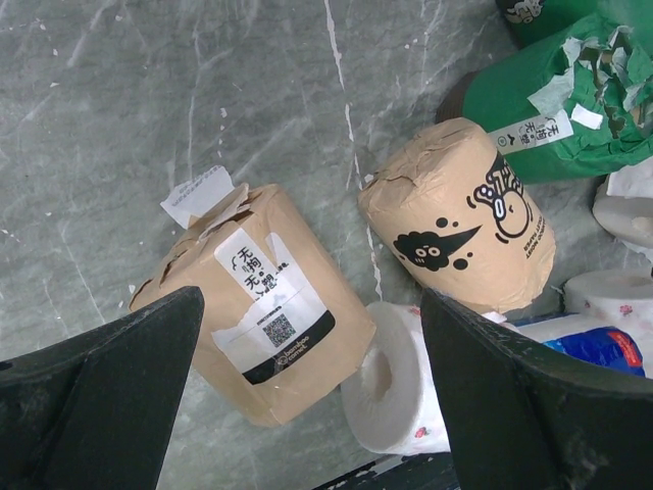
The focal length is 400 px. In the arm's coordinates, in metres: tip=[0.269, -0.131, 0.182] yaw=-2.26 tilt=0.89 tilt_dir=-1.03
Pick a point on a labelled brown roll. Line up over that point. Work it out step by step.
Labelled brown roll: pixel (260, 316)
Spot straight below the gripper: (277, 275)
Error right in the picture ~ -0.010 m
Error up in the picture ~ -0.022 m
Picture right, in the arm's axes = (cos(yaw), sin(yaw)) = (cos(-2.26), sin(-2.26)) = (-0.636, -0.772)
Picture up, in the arm's axes = (-sin(yaw), cos(yaw)) = (0.772, -0.636)
Move = error right * picture right + error up * picture up = -0.010 * (-0.636, -0.772) + (-0.022) * (0.772, -0.636) = (-0.011, 0.022) m
Target = tip + move = (0.269, -0.131) + (-0.011, 0.022) = (0.258, -0.109) m
Distance to move = sqrt((-0.011)**2 + 0.022**2) = 0.025 m
Already lined up (within 0.02 m)? 0.025 >= 0.02, so no
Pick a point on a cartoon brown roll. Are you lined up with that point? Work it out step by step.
Cartoon brown roll: pixel (459, 230)
Spot straight below the gripper: (277, 275)
Error right in the picture ~ 0.125 m
Error up in the picture ~ 0.024 m
Picture right, in the arm's axes = (cos(yaw), sin(yaw)) = (cos(-2.26), sin(-2.26)) = (-0.636, -0.772)
Picture up, in the arm's axes = (-sin(yaw), cos(yaw)) = (0.772, -0.636)
Move = error right * picture right + error up * picture up = 0.125 * (-0.636, -0.772) + 0.024 * (0.772, -0.636) = (-0.061, -0.112) m
Target = tip + move = (0.269, -0.131) + (-0.061, -0.112) = (0.208, -0.243) m
Distance to move = sqrt((-0.061)**2 + (-0.112)**2) = 0.128 m
Lined up (within 0.02 m)? 0.128 >= 0.02, so no
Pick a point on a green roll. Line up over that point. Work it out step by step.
Green roll: pixel (551, 112)
Spot straight below the gripper: (277, 275)
Error right in the picture ~ 0.176 m
Error up in the picture ~ 0.100 m
Picture right, in the arm's axes = (cos(yaw), sin(yaw)) = (cos(-2.26), sin(-2.26)) = (-0.636, -0.772)
Picture up, in the arm's axes = (-sin(yaw), cos(yaw)) = (0.772, -0.636)
Move = error right * picture right + error up * picture up = 0.176 * (-0.636, -0.772) + 0.100 * (0.772, -0.636) = (-0.035, -0.199) m
Target = tip + move = (0.269, -0.131) + (-0.035, -0.199) = (0.234, -0.330) m
Distance to move = sqrt((-0.035)**2 + (-0.199)**2) = 0.202 m
Already lined up (within 0.02 m)? 0.202 >= 0.02, so no
